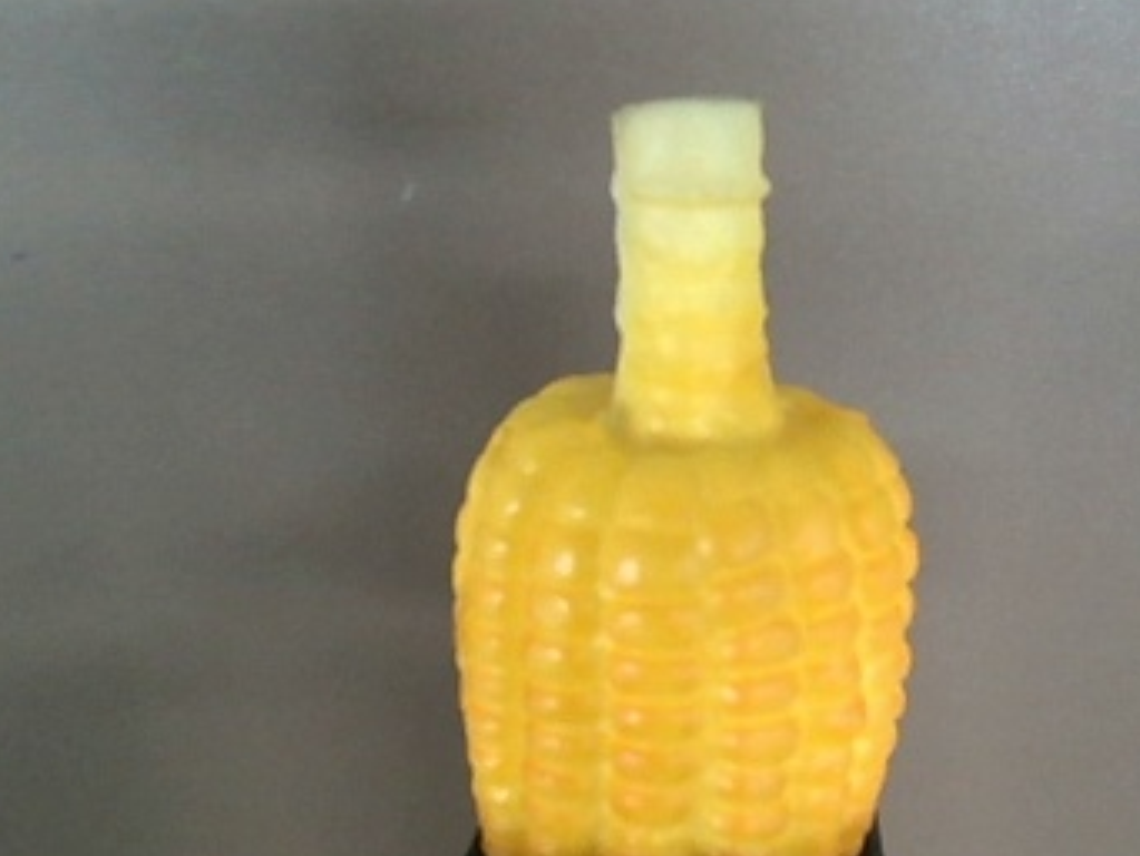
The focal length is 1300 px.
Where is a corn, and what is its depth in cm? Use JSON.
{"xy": [680, 536], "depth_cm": 11.7}
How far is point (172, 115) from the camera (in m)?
0.246
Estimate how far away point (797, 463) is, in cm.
12.5
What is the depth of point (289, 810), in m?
0.294
